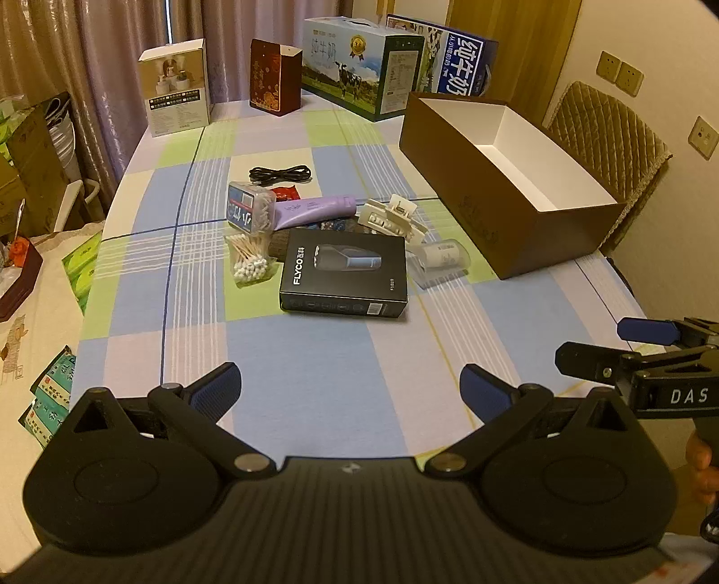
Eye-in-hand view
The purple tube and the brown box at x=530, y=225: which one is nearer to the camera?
The brown box
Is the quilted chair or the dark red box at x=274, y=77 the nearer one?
The dark red box
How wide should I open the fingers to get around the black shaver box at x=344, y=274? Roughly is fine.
Approx. 5 inches
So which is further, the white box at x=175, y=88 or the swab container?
The white box
